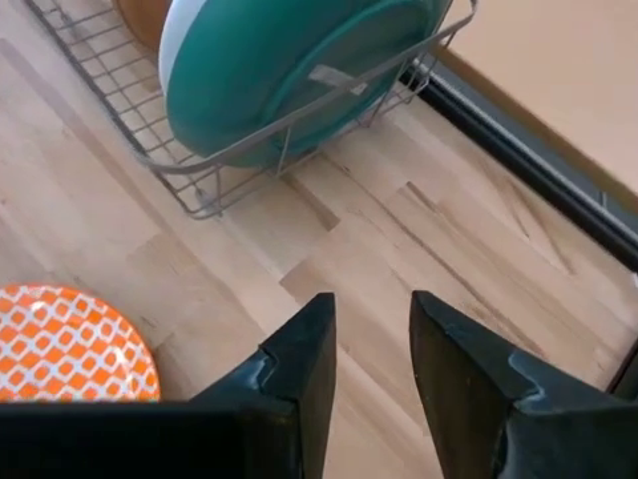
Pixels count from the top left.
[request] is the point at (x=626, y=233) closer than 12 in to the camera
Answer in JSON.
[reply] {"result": false}
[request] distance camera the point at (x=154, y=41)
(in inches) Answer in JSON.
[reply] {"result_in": 16.8}
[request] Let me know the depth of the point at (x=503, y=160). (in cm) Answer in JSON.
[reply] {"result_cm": 46.8}
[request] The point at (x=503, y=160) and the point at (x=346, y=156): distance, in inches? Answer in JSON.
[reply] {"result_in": 6.9}
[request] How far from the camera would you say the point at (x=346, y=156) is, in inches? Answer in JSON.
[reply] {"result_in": 17.9}
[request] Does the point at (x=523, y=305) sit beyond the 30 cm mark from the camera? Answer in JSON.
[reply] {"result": true}
